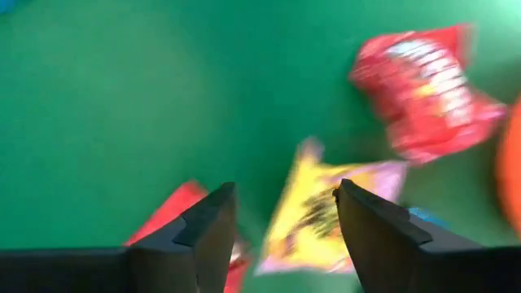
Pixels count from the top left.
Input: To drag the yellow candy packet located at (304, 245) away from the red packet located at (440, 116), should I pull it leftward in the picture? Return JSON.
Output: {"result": "yes"}
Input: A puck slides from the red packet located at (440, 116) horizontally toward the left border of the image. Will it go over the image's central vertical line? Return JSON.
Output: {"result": "yes"}
